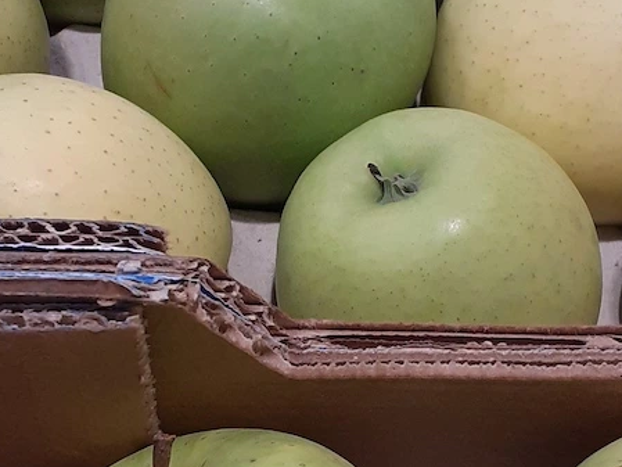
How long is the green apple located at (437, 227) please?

approximately 74 millimeters

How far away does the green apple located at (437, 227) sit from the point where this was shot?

approximately 332 millimeters

